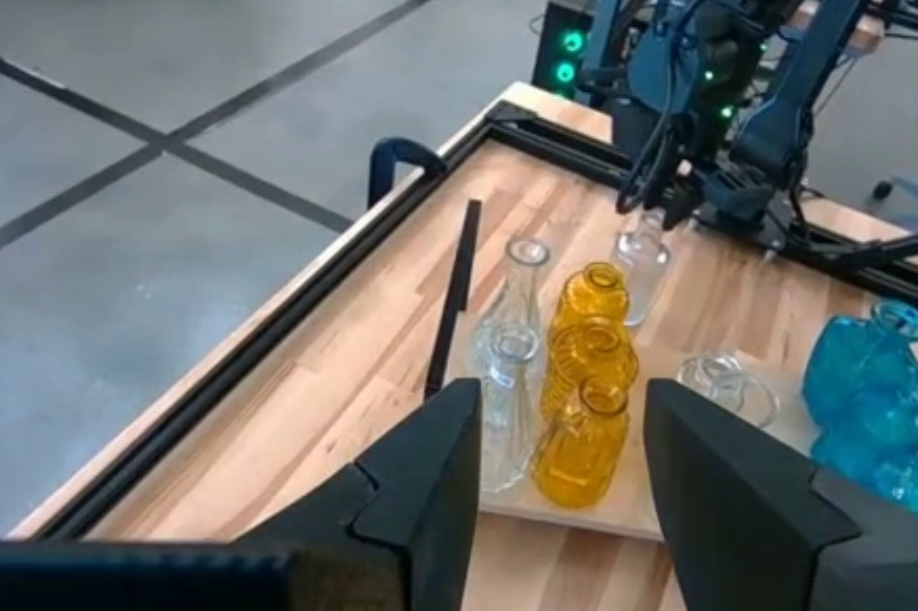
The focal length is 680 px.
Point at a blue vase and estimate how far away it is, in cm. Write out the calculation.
Position in the image: (864, 357)
Endpoints: (843, 315), (877, 387)
Size in the image = √((877 - 843)² + (387 - 315)²) = 80 px
Real size ≈ 7.1 cm
Depth = focal length · real size / size in the image = 680 · 7.1 / 80 = 60.4 cm
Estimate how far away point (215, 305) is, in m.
1.782
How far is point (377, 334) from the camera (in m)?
0.689
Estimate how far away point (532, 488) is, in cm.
54.3
